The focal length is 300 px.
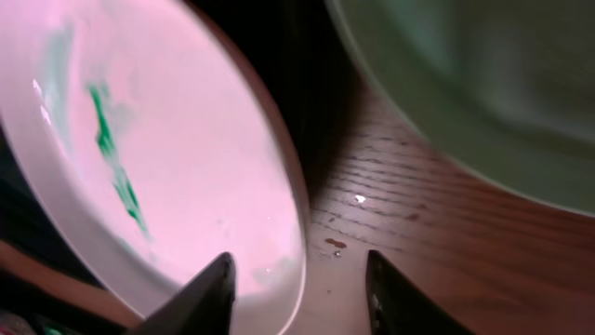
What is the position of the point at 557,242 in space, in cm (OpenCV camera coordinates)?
(10.1, 2.9, 11.5)

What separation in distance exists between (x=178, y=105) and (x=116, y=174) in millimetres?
80

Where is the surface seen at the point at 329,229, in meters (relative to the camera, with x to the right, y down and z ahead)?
(0.017, 0.031, 0.150)

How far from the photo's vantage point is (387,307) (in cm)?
7.4

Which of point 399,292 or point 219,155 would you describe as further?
point 219,155

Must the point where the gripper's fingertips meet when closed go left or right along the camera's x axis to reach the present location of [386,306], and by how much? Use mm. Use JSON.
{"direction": "right", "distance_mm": 23}

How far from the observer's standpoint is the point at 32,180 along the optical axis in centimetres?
19.9

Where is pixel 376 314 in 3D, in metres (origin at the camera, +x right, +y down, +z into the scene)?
(0.023, 0.041, 0.084)

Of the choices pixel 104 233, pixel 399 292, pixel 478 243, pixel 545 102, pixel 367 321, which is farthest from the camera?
pixel 104 233

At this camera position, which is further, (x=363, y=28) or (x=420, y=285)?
(x=420, y=285)

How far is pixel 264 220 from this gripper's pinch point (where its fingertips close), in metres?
0.06

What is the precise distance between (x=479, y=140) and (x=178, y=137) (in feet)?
0.43

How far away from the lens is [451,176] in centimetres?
11.6

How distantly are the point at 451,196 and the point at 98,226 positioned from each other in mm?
228

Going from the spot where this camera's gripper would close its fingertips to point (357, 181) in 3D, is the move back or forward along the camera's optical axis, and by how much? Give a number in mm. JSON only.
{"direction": "forward", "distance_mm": 36}

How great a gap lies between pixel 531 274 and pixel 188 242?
17.7cm

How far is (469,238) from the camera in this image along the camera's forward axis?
0.415 ft

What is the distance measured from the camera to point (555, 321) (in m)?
0.13

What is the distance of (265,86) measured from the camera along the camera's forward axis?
123 mm

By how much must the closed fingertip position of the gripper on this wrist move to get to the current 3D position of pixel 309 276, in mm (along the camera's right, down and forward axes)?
(8, 29, 79)

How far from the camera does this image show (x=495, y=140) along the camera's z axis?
10.4 centimetres

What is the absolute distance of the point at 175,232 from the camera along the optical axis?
19.0cm

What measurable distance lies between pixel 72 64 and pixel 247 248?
0.14 m

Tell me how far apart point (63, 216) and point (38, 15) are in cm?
13.1

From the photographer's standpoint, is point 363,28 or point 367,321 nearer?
point 363,28

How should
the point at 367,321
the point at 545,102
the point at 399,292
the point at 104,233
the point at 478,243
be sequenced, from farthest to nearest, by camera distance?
the point at 104,233
the point at 367,321
the point at 478,243
the point at 545,102
the point at 399,292

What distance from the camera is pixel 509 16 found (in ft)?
0.29
